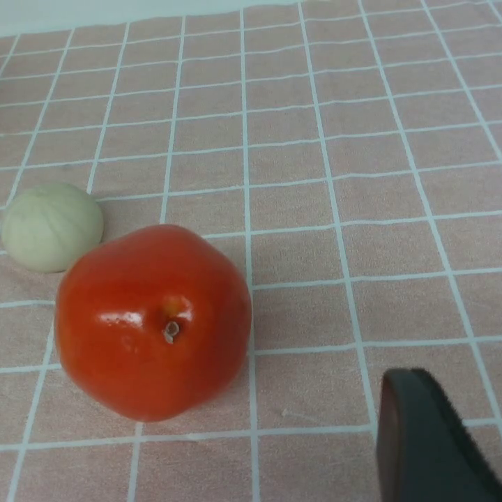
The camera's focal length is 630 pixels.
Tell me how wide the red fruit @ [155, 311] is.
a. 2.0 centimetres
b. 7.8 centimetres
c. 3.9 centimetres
b
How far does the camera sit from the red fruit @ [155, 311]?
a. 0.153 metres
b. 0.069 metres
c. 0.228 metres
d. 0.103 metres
c
